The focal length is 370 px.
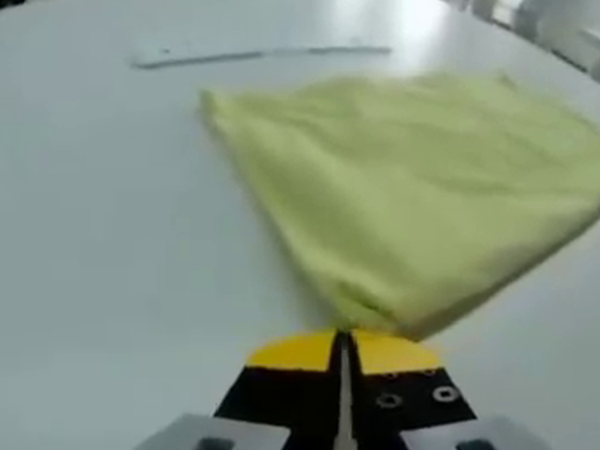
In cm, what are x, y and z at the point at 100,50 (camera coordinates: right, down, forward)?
(-22.6, -18.0, 32.7)

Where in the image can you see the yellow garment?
(423,185)

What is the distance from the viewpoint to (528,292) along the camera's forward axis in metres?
0.15

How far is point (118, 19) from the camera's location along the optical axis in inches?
16.35

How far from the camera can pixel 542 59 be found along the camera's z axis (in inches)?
19.56

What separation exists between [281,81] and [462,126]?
0.15 meters

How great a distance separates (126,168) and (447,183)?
0.624 ft

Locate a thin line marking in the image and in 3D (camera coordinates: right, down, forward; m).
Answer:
[266, 52], at (-0.037, -0.170, 0.336)

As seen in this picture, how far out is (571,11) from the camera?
2.84 metres

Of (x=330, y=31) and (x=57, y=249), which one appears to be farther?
(x=330, y=31)

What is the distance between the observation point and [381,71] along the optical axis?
33.1 cm

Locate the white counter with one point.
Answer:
[0,219]

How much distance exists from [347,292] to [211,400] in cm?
6.8

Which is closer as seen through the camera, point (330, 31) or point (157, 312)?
point (157, 312)

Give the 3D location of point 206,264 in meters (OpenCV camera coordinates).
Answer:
(-0.041, 0.018, 0.156)

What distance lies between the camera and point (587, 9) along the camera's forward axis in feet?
8.69

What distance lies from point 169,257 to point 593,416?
0.20 meters

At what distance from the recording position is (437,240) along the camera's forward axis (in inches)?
6.61

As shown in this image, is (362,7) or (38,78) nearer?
(38,78)

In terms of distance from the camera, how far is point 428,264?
155 mm
